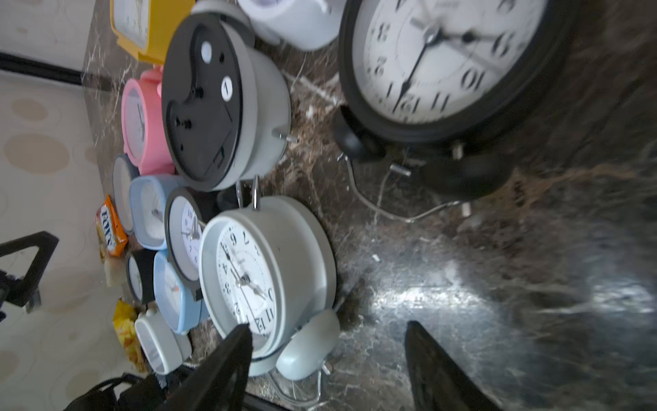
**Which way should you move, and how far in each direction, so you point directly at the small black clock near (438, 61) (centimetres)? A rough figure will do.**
4 cm right, 9 cm up

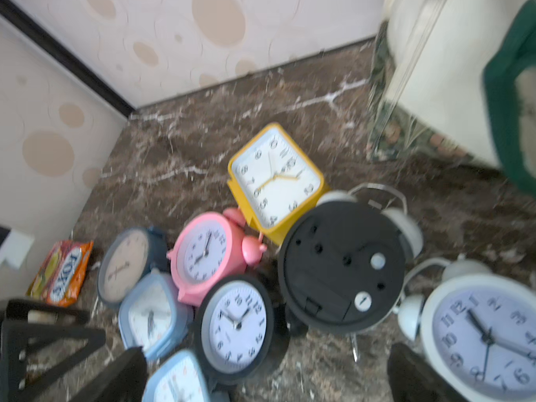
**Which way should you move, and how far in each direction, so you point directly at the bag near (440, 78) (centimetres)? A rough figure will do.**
13 cm right, 8 cm up

